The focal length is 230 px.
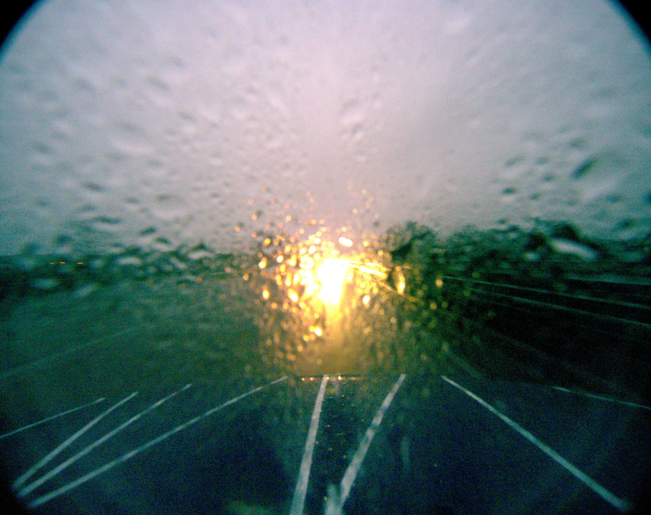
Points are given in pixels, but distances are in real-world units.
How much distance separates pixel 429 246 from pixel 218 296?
43.9m

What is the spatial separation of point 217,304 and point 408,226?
57363 mm

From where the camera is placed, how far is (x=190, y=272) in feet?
121

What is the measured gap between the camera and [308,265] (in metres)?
36.8

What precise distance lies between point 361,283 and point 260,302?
7358mm

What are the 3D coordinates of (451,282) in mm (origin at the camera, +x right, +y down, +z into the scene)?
(4497, 802, 8215)

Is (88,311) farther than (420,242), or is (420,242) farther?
(420,242)

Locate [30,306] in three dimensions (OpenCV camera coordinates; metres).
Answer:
(-13.14, 2.05, 10.14)

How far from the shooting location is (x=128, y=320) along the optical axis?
7.03 m

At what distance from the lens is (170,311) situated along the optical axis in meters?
8.04

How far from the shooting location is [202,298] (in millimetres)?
10577

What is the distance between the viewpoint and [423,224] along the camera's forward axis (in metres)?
57.8

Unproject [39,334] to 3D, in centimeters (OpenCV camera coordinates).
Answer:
(-731, 190, 582)

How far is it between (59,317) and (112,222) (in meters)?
20.9

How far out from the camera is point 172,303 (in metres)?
9.74

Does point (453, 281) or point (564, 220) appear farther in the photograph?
point (564, 220)

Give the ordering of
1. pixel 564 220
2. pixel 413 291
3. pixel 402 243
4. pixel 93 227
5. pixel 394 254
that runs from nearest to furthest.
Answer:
pixel 413 291 < pixel 93 227 < pixel 564 220 < pixel 402 243 < pixel 394 254

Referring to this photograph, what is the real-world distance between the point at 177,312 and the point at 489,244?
88235 millimetres

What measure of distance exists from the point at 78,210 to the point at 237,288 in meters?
20.2

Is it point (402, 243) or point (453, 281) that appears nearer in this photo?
point (453, 281)

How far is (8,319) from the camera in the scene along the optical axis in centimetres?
769

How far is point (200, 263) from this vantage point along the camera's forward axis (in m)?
51.1

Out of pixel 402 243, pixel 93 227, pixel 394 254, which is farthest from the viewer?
pixel 394 254
